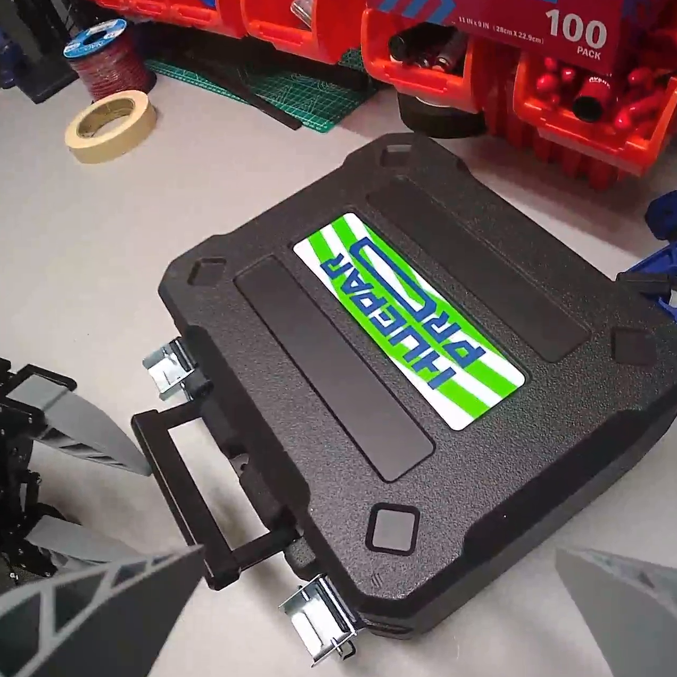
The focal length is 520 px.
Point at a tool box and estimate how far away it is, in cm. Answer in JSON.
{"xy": [420, 384], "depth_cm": 25.0}
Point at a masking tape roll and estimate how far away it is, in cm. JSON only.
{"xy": [113, 127], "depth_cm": 60.8}
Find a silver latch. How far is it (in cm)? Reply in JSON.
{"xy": [325, 626], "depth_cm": 25.9}
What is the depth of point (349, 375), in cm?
25.9
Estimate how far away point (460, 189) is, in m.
0.306
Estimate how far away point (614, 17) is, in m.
0.244
